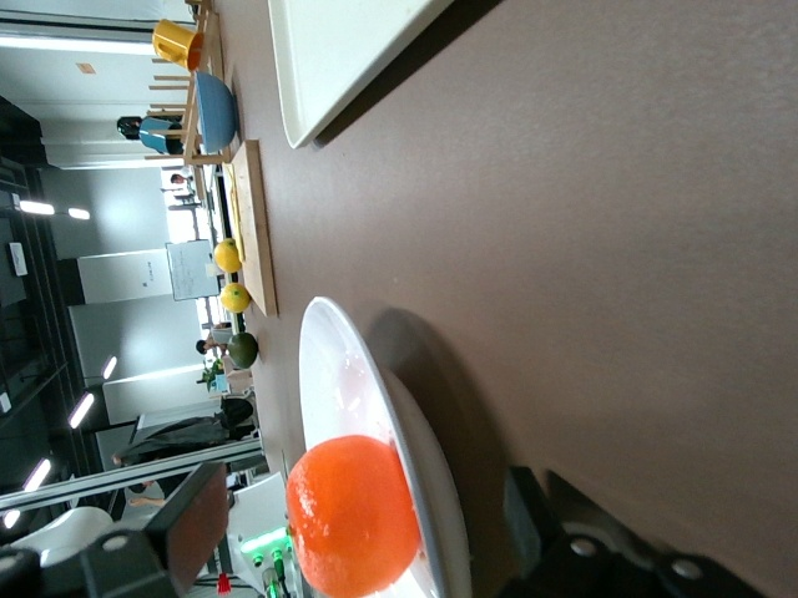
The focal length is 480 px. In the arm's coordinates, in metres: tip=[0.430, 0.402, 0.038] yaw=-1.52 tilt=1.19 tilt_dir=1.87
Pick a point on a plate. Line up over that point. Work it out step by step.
Plate: pixel (429, 500)
Where the gripper would land: (438, 457)
Gap right in the picture ~ 0.019 m
Gap up in the picture ~ 0.001 m
Picture right, in the arm's axes = (cos(yaw), sin(yaw)) = (cos(-1.52), sin(-1.52)) = (0.051, -0.999)
Picture up, in the arm's axes = (-sin(yaw), cos(yaw)) = (0.999, 0.051)
Move = gap right * picture right + gap up * picture up = 0.019 * (0.051, -0.999) + 0.001 * (0.999, 0.051) = (0.002, -0.019) m
Goal = tip + move = (0.430, 0.402) + (0.002, -0.019) = (0.432, 0.383) m
Distance to move = sqrt(0.002**2 + (-0.019)**2) = 0.019 m
Lined up already (within 0.02 m)? 0.019 < 0.02, so yes
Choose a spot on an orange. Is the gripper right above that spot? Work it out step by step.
Orange: pixel (353, 512)
Where the gripper would land: (438, 457)
Gap right in the picture ~ -0.030 m
Gap up in the picture ~ -0.044 m
Picture right, in the arm's axes = (cos(yaw), sin(yaw)) = (cos(-1.52), sin(-1.52)) = (0.051, -0.999)
Picture up, in the arm's axes = (-sin(yaw), cos(yaw)) = (0.999, 0.051)
Move = gap right * picture right + gap up * picture up = -0.030 * (0.051, -0.999) + (-0.044) * (0.999, 0.051) = (-0.045, 0.028) m
Goal = tip + move = (0.430, 0.402) + (-0.045, 0.028) = (0.385, 0.430) m
Distance to move = sqrt((-0.045)**2 + 0.028**2) = 0.053 m
Lined up (within 0.02 m)? 0.053 >= 0.02, so no
